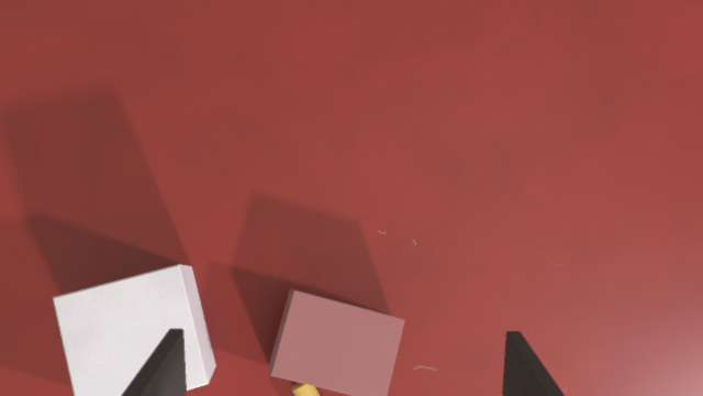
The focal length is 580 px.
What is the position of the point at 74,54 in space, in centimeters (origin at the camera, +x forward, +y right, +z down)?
(27.8, -13.4, -6.9)

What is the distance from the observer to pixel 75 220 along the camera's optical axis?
0.878 feet

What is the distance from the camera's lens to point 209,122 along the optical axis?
284 mm

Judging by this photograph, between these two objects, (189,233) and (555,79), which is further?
(555,79)

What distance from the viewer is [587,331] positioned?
0.302 meters

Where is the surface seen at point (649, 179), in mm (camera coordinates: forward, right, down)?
(320, 165, -10)

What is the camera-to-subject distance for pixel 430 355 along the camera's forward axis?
11.27 inches

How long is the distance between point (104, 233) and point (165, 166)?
0.136 feet

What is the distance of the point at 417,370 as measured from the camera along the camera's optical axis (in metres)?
0.284

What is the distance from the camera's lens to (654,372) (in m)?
0.305

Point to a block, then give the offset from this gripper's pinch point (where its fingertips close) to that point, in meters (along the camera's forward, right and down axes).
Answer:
(335, 345), offset (0.105, -0.005, 0.023)

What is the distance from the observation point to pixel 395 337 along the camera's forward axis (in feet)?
0.844

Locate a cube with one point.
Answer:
(132, 329)

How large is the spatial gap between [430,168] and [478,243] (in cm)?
4.6

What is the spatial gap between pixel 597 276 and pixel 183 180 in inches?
8.62

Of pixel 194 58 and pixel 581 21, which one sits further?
pixel 581 21

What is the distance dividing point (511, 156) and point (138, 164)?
19.0cm

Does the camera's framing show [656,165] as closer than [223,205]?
No

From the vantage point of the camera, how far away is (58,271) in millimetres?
264
